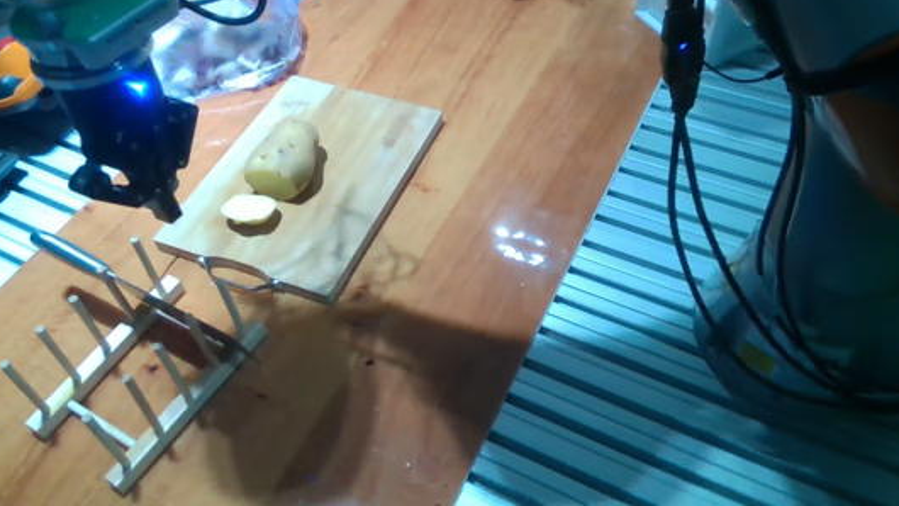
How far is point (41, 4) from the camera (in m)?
0.532
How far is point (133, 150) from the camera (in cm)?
63.3
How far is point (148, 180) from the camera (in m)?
0.668
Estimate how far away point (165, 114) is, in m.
0.663
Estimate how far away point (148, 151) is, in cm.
65.9
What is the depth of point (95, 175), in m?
0.628
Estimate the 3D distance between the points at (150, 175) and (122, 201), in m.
0.030
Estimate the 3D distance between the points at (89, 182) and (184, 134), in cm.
9.6
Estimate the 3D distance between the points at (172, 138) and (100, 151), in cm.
9.1
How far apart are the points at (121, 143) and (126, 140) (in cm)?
0.5
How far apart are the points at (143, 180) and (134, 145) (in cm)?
3.7
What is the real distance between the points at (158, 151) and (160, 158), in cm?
0.8
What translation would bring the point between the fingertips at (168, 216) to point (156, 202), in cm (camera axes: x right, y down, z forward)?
0.0, -1.3, -2.8
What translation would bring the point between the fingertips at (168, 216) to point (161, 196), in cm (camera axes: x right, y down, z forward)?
0.5, -1.9, -3.0
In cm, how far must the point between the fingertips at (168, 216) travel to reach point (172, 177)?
4.8
